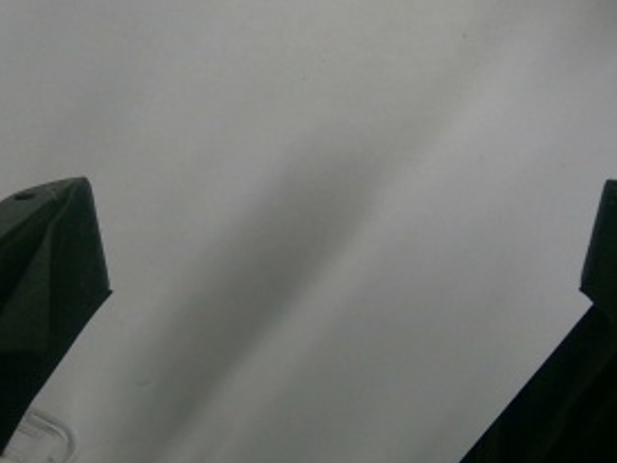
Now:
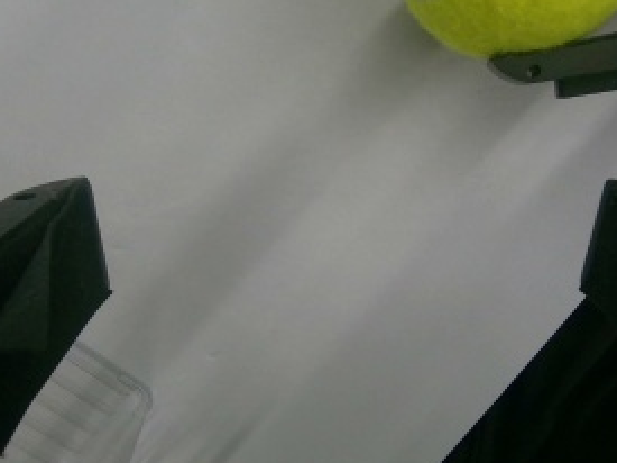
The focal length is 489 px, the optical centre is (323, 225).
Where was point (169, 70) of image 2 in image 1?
[52, 26]
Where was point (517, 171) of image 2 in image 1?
[517, 139]
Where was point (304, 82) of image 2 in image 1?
[233, 34]
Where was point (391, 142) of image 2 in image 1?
[353, 109]
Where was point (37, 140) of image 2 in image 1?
out of view
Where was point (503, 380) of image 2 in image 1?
[506, 395]
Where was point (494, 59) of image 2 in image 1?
moved
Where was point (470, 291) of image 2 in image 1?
[461, 290]
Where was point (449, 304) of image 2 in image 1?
[437, 308]
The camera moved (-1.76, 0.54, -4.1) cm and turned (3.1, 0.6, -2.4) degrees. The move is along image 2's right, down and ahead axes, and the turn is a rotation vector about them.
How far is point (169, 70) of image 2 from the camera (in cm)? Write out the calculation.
In image 1: (52, 26)
Lens distortion: small
Without the rotation = (52, 26) rotated by (-3.1, -0.6, 2.4) degrees = (59, 44)
Shift in x = 59 - 169 = -110 px
Pixels from centre = 59 - 323 = -264 px
Depth = (focal length * move right - pixels from centre * move ahead) / shift = (489 * (-1.76) - (-264) * (-4.1)) / (-110) = (-860.64 - 1082.4) / (-110) = -1943.04 / (-110) = 17.7 cm
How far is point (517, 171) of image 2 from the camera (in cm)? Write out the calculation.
In image 1: (517, 139)
Lens distortion: small
Without the rotation = (517, 139) rotated by (-3.1, -0.6, 2.4) degrees = (513, 174)
Shift in x = 513 - 517 = -4 px, too small to triangulate
Estimated depth ≈ 20.3 cm
